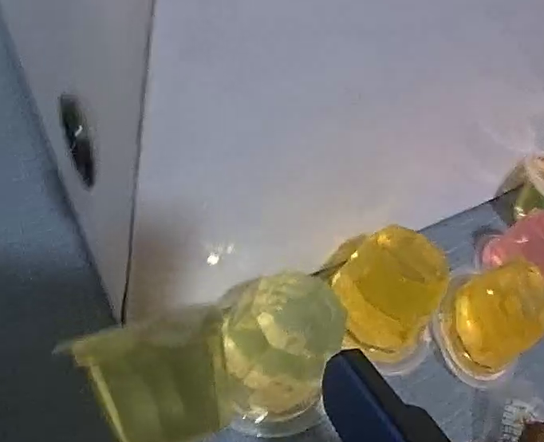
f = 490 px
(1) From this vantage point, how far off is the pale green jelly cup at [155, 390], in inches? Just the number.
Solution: 4.0
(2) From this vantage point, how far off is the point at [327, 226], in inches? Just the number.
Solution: 6.0
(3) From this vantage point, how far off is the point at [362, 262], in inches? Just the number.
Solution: 5.8
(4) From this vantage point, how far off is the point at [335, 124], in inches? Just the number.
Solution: 4.7
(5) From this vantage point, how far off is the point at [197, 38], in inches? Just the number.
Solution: 3.1
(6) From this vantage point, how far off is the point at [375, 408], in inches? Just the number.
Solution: 3.7
